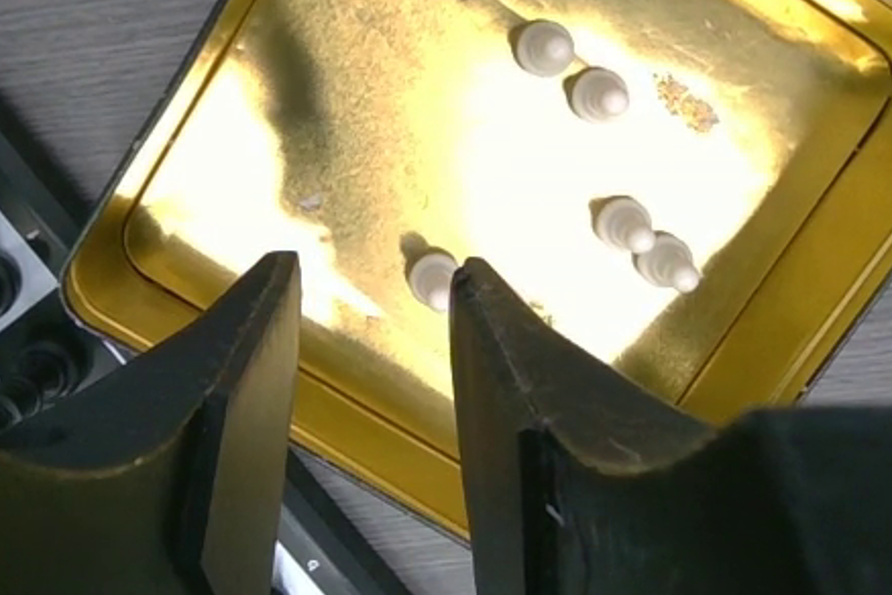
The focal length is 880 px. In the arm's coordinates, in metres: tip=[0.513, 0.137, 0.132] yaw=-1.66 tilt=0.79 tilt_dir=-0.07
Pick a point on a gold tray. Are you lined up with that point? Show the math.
Gold tray: pixel (357, 141)
Spot straight below the gripper: (379, 198)
Gap right in the image ≈ -0.006 m
Gap up in the image ≈ 0.016 m
Image right, in the arm's axes = (cos(yaw), sin(yaw)) = (cos(-1.66), sin(-1.66)) = (-0.089, -0.996)
Image up, in the arm's axes = (-sin(yaw), cos(yaw)) = (0.996, -0.089)
Move = gap right × image right + gap up × image up = -0.006 × (-0.089, -0.996) + 0.016 × (0.996, -0.089) = (0.016, 0.005) m
New position = tip + move = (0.513, 0.137) + (0.016, 0.005) = (0.529, 0.142) m
Length of the move = √(0.016² + 0.005²) = 0.017 m
Lined up (within 0.02 m)? 0.017 < 0.02, so yes
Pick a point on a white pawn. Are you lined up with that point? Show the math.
White pawn: pixel (664, 263)
Spot straight below the gripper: (379, 198)
Gap right in the image ≈ 0.080 m
Gap up in the image ≈ -0.017 m
Image right, in the arm's axes = (cos(yaw), sin(yaw)) = (cos(-1.66), sin(-1.66)) = (-0.089, -0.996)
Image up, in the arm's axes = (-sin(yaw), cos(yaw)) = (0.996, -0.089)
Move = gap right × image right + gap up × image up = 0.080 × (-0.089, -0.996) + (-0.017) × (0.996, -0.089) = (-0.024, -0.078) m
New position = tip + move = (0.513, 0.137) + (-0.024, -0.078) = (0.489, 0.059) m
Length of the move = √((-0.024)² + (-0.078)²) = 0.082 m
Lined up (within 0.02 m)? 0.082 ≥ 0.02, so no
